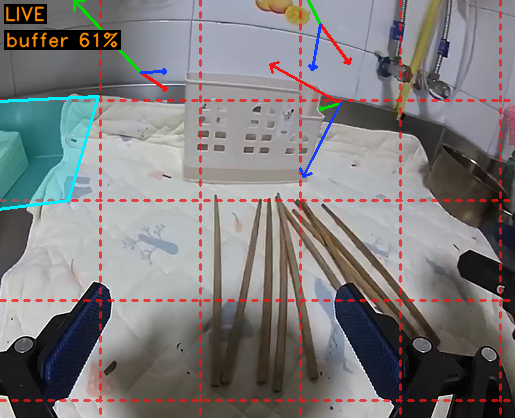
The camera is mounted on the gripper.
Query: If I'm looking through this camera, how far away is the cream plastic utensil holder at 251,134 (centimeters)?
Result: The distance from the camera to the cream plastic utensil holder at 251,134 is 35.5 cm.
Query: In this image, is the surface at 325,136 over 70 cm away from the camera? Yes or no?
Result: no
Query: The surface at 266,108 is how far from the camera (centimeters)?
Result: The depth of the surface at 266,108 is 33.5 cm.
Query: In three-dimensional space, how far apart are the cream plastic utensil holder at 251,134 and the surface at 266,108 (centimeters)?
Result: The estimated distance from the surface at 266,108 to the cream plastic utensil holder at 251,134 is 4.0 cm.
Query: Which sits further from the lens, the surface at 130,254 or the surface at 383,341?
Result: Of the two, the surface at 383,341 and the surface at 130,254, the farther is the surface at 130,254.
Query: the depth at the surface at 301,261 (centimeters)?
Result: The distance between the camera and the surface at 301,261 comes out to 29.1 cm.
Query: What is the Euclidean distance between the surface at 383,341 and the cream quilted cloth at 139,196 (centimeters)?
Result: The distance separating the surface at 383,341 and the cream quilted cloth at 139,196 is roughly 32.4 cm.
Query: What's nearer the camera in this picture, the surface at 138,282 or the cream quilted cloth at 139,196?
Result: In the comparison between the surface at 138,282 and the cream quilted cloth at 139,196, the closer to the camera is the surface at 138,282.
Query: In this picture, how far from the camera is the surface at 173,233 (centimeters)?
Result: The surface at 173,233 appears at a camera distance of 29.1 cm.
